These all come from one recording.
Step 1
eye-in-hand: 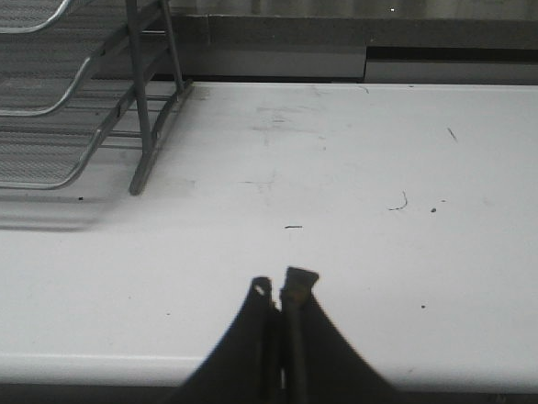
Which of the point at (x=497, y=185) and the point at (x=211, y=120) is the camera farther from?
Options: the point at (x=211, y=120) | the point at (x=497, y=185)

the point at (x=211, y=120)

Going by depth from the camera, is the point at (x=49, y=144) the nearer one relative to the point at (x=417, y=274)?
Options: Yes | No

No

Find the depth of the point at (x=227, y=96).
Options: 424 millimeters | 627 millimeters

627 millimeters

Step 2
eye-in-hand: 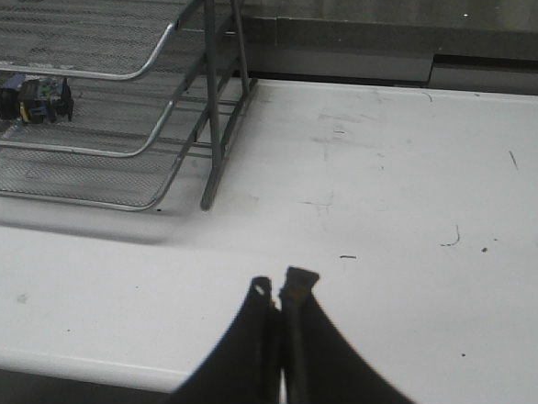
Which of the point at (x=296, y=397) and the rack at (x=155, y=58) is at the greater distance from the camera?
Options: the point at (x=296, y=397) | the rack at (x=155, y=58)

the rack at (x=155, y=58)

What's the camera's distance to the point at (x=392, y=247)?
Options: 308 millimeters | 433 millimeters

433 millimeters

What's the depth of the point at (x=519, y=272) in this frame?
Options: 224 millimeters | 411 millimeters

411 millimeters

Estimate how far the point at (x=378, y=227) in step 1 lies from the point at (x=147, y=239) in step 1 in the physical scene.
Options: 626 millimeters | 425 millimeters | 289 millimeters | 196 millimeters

196 millimeters

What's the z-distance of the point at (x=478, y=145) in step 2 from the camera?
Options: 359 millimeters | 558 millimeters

558 millimeters

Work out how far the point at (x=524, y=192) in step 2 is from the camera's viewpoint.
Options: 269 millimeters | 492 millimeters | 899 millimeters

492 millimeters

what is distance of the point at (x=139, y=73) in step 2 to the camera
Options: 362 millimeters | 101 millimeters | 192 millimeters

362 millimeters

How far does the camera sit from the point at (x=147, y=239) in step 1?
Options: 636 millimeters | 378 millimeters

378 millimeters

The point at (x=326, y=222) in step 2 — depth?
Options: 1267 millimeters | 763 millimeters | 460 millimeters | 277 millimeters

460 millimeters

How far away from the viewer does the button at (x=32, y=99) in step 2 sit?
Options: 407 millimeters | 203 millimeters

407 millimeters

